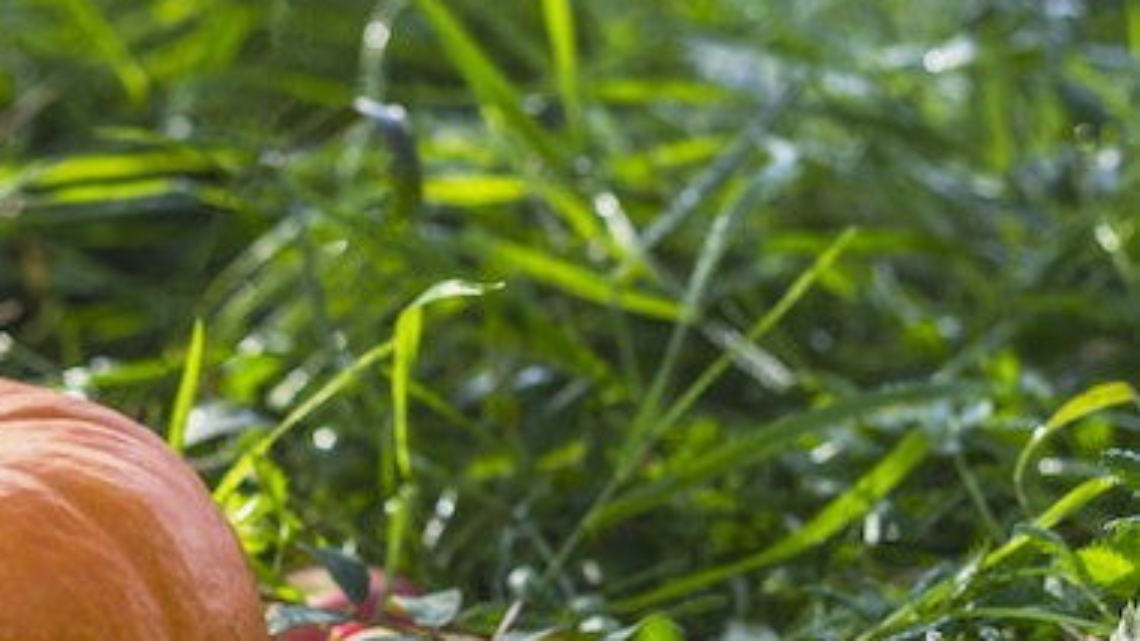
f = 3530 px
the spot at (762, 522) vs the spot at (197, 570), which is further away The spot at (762, 522).
Distance of the grass blade located at (807, 531) from the lens? (in mm) About 705 mm.
depth from camera for the spot at (482, 498)
(in mm) About 743 mm.
Depth of the spot at (894, 525) from the viewer? (in mm) About 718 mm.
